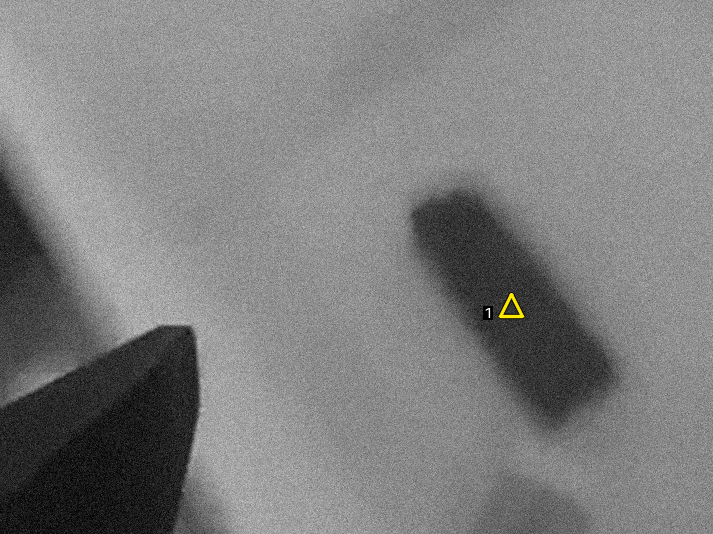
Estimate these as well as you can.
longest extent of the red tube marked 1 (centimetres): 11.4
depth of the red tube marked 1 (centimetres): 40.5
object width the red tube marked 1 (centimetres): 4.1
